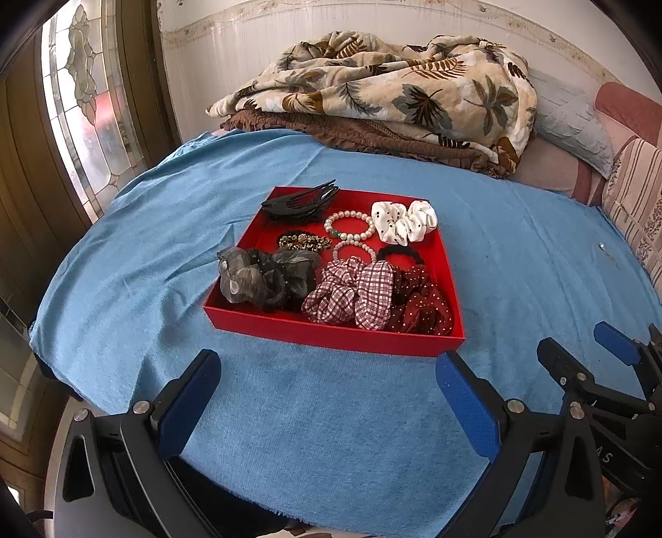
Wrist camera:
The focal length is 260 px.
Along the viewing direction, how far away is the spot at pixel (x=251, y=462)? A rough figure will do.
I'd say 16 cm.
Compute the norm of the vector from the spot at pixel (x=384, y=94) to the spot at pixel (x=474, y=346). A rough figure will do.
The distance is about 54 cm.
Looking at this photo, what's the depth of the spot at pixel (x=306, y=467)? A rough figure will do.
Its depth is about 16 cm.
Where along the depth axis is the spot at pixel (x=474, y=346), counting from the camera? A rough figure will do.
The camera is 22 cm from the spot at pixel (x=474, y=346).
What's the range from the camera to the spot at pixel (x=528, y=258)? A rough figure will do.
That's 31 cm.
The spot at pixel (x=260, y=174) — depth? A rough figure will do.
The camera is 48 cm from the spot at pixel (x=260, y=174).
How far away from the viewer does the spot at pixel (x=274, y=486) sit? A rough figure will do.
Maybe 14 cm.
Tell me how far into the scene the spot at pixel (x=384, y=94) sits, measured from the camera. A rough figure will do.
I'd estimate 46 cm.
